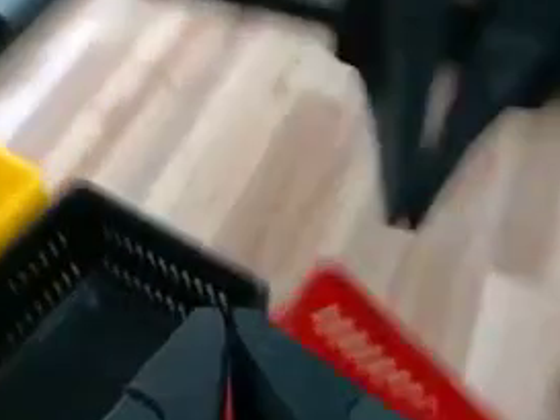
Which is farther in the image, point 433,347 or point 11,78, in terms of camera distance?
point 11,78

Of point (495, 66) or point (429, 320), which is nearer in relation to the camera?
point (495, 66)

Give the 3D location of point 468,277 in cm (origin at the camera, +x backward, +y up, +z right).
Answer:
(-43.0, -4.2, 11.3)

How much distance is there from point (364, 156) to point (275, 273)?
12.1 cm

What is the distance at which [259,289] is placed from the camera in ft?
0.98

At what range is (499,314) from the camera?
1.360 feet

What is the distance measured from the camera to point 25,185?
1.028 ft

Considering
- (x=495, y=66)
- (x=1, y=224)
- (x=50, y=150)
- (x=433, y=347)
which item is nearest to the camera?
(x=495, y=66)

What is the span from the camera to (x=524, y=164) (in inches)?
19.50

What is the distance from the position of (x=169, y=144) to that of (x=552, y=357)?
281mm

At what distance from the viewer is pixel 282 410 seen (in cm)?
7.2

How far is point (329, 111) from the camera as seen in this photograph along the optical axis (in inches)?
20.35

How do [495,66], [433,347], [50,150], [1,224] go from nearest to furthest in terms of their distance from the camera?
1. [495,66]
2. [1,224]
3. [433,347]
4. [50,150]

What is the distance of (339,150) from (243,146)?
0.07 meters

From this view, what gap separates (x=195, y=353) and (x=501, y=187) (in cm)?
42.8

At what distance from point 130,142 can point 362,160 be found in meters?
0.17

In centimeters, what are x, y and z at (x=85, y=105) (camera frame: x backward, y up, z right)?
(-50.3, 8.2, -15.2)

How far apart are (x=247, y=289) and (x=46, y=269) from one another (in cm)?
11.1

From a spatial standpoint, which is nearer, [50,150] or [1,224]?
[1,224]

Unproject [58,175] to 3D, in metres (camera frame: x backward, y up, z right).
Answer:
(-0.456, 0.025, -0.158)

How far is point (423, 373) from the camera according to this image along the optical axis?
0.973ft

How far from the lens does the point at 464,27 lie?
218 millimetres

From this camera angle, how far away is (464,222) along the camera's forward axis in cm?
45.7
